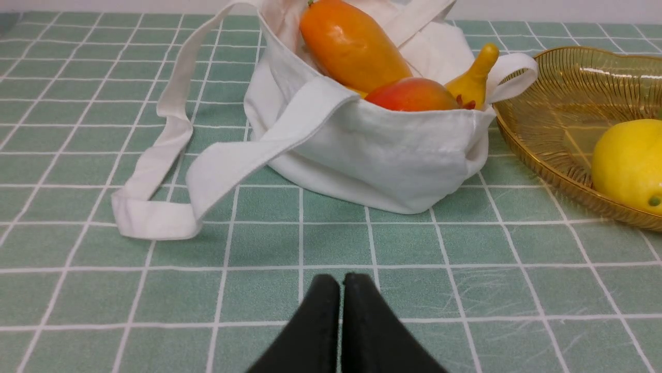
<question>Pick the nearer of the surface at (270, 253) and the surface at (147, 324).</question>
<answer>surface at (147, 324)</answer>
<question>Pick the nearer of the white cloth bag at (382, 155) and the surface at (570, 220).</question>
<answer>white cloth bag at (382, 155)</answer>
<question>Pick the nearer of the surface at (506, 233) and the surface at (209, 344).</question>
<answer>surface at (209, 344)</answer>
